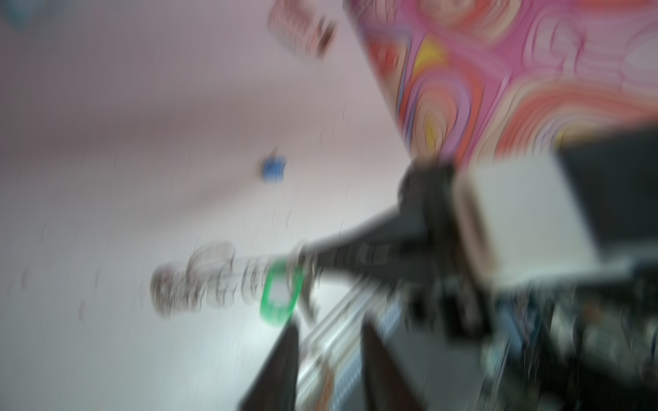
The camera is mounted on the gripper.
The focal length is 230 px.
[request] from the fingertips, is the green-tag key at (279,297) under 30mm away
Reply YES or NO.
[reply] NO.
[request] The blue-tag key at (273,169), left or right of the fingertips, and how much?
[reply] Left by 107mm.
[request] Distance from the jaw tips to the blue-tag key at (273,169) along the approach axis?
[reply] Around 367mm.
